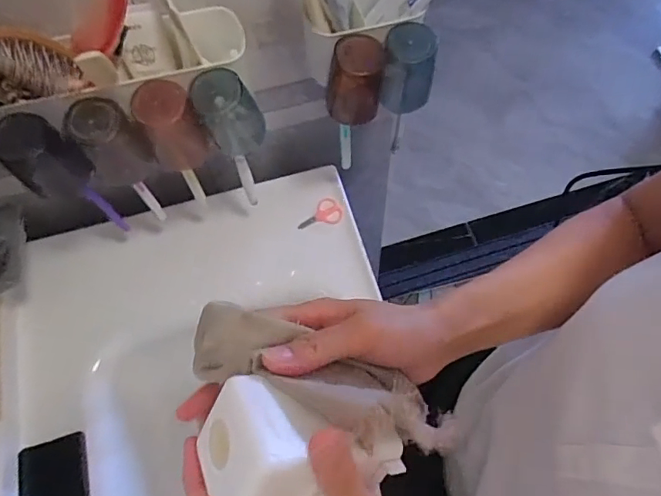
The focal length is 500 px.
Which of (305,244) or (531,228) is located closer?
(305,244)

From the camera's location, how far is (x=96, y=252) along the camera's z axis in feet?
2.38

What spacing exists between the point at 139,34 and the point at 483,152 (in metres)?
1.44

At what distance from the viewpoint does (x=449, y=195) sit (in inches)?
65.14

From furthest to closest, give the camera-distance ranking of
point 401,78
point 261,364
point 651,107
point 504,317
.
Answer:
point 651,107
point 401,78
point 504,317
point 261,364

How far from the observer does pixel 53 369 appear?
2.137 ft

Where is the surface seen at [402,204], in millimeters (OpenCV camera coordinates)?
(234, -140, 1612)

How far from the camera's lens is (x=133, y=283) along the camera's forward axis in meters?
0.71

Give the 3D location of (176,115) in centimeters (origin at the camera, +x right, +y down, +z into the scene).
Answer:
(-15.6, -13.6, 52.1)

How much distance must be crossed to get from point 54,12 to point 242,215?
1.073 feet

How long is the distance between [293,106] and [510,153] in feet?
4.09

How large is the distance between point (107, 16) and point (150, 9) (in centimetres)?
7.3

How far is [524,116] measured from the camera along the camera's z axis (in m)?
1.84

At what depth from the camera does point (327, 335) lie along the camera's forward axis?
0.29 m

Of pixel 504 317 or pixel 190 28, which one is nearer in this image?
pixel 504 317

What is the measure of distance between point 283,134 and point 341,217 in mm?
148

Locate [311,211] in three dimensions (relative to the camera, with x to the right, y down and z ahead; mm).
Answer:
(-27, -54, 741)

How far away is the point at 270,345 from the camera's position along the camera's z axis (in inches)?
11.25

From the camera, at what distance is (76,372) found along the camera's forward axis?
652 millimetres

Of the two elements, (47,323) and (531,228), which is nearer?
(47,323)

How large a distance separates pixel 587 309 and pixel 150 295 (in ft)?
1.88

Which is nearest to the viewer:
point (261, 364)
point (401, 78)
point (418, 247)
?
point (261, 364)

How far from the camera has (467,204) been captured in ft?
5.39
